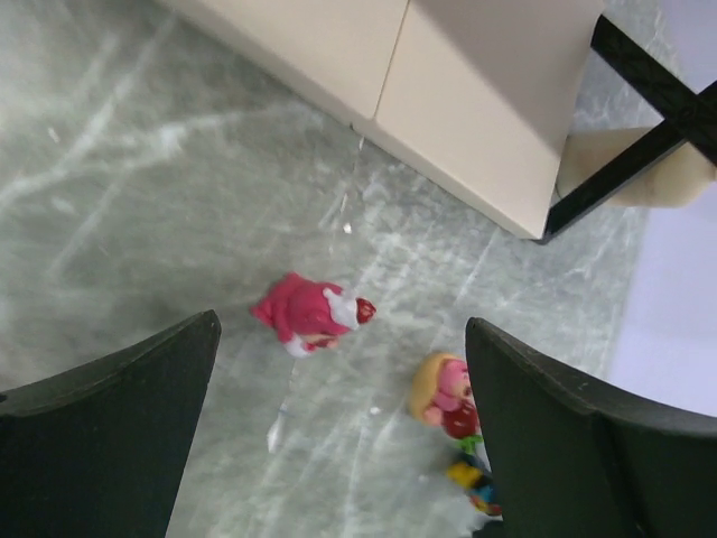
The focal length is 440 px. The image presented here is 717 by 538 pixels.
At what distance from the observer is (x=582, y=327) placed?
0.58 meters

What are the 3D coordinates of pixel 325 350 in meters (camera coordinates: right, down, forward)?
(-0.021, 0.052, 0.293)

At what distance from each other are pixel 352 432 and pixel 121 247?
0.21 meters

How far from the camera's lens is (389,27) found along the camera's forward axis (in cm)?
25.3

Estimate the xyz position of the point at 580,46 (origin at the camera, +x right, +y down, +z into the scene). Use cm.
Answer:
(21.0, -21.1, 40.6)

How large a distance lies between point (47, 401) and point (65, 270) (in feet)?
0.46

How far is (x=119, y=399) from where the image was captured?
0.292 ft

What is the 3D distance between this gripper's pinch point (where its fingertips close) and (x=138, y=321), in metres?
0.12

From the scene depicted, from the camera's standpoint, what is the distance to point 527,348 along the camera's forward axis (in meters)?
0.11

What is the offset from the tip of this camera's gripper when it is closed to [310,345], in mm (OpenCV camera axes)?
(-20, 24, 97)

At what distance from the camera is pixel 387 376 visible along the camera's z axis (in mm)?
338

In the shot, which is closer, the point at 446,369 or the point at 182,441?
the point at 182,441

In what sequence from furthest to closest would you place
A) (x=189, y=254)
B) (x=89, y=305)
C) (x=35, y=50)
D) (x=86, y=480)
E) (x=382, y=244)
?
(x=382, y=244) > (x=189, y=254) > (x=89, y=305) > (x=35, y=50) > (x=86, y=480)

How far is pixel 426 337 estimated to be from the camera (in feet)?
1.19

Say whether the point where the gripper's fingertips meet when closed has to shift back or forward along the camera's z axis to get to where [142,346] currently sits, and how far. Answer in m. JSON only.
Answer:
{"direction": "back", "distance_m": 0.040}

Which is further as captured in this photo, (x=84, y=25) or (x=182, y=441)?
(x=84, y=25)

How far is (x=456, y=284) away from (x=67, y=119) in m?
0.29

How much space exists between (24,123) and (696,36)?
2.654 ft

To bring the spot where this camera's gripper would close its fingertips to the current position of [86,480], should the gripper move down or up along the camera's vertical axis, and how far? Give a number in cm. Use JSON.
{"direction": "down", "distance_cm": 2.0}

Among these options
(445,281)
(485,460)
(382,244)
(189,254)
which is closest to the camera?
(189,254)

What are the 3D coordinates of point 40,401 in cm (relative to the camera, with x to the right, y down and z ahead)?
(-5.4, 2.2, 7.4)

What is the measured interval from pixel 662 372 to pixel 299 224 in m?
0.67

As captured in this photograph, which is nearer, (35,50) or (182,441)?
(182,441)

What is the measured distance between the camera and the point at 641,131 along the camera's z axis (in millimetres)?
409

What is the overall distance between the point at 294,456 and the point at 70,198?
0.20m

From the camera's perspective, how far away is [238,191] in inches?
9.27

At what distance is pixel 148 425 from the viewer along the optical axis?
0.10m
